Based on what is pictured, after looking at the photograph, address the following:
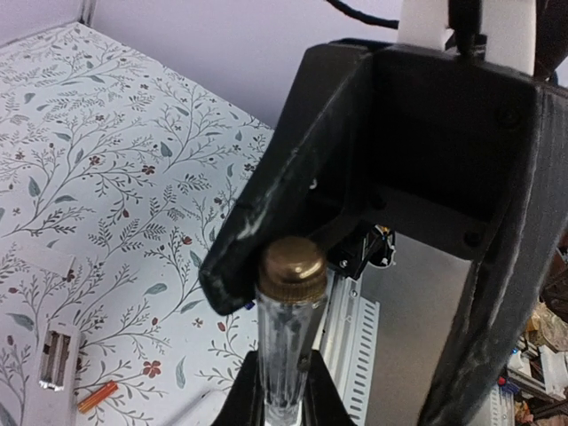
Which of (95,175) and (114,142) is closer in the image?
(95,175)

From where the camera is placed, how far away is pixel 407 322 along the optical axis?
432 mm

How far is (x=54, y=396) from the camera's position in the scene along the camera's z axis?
0.16 metres

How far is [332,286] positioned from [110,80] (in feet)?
1.65

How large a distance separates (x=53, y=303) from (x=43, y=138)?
0.759ft

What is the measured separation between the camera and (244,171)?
46.8 centimetres

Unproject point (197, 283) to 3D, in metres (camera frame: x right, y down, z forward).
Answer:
(-0.092, 0.082, 0.316)

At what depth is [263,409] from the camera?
60 mm

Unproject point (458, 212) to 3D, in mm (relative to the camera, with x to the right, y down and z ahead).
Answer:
(61, 1, 92)

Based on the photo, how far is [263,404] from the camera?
6.3 cm

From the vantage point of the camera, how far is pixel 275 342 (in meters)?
0.06

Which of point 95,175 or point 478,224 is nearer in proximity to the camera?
point 478,224

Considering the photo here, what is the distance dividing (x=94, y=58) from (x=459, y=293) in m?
0.89

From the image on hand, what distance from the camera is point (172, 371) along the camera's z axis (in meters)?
0.24

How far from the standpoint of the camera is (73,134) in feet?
1.13

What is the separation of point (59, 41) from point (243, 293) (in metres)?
0.69

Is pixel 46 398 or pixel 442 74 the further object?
pixel 46 398

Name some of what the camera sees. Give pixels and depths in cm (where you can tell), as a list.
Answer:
- white open-backed remote (53, 354): 18.7 cm
- clear brass-capped stick (285, 319)
